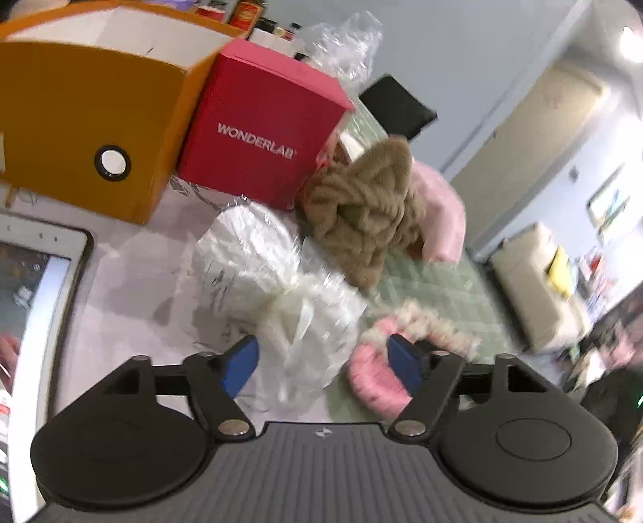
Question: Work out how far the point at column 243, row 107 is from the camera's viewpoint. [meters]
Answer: 0.18m

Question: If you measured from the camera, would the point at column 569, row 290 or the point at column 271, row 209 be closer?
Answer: The point at column 271, row 209

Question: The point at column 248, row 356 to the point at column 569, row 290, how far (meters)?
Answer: 3.35m

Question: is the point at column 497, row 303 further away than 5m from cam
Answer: No

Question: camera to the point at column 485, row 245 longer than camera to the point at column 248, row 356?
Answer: Yes

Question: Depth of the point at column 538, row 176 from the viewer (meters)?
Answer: 1.90m

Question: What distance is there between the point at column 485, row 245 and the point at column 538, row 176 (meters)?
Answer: 0.78m

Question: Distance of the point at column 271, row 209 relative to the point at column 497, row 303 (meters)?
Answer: 2.58m

